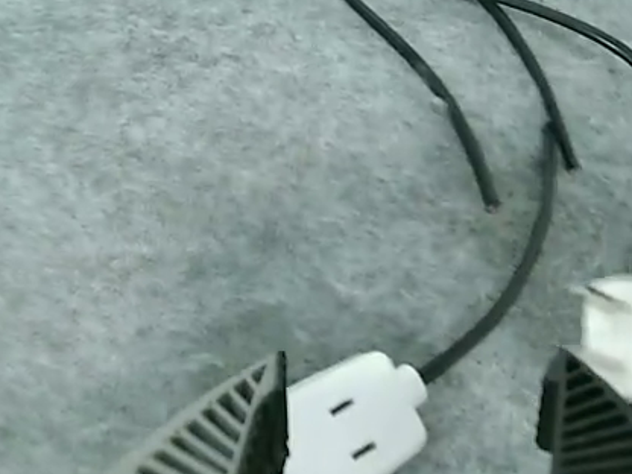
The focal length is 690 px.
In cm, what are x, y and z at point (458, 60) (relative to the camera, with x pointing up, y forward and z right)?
(5.3, 20.6, 4.2)

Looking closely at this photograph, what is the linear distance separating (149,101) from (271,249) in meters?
0.05

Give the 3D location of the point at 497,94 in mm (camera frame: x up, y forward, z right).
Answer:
(43, 206, 54)

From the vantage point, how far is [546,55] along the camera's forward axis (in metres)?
0.21

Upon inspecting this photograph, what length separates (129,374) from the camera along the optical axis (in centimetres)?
16.3

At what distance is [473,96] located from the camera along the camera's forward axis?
0.20m

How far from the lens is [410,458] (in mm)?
170

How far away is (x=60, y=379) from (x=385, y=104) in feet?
0.36

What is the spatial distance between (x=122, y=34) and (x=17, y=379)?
0.292ft

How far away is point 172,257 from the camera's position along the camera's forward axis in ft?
0.56

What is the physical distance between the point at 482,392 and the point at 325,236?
5.9 cm

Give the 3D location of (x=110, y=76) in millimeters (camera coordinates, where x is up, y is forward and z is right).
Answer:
(40, 179, -52)

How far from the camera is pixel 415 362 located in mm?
180

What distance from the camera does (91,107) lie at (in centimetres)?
17.5

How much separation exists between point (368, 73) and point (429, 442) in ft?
0.34

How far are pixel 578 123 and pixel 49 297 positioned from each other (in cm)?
15.9

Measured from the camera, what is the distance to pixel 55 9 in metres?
0.18

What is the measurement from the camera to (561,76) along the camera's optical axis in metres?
0.21
